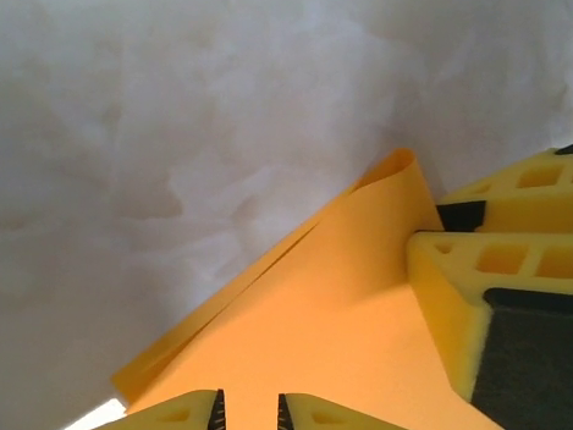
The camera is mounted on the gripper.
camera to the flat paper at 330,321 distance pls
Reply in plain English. Somewhere near 12.9 centimetres.
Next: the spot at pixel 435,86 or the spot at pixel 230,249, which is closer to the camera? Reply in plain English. The nearer one is the spot at pixel 230,249.
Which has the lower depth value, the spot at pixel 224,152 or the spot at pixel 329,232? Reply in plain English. The nearer one is the spot at pixel 224,152.
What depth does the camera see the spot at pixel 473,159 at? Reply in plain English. Approximately 15.6 centimetres.
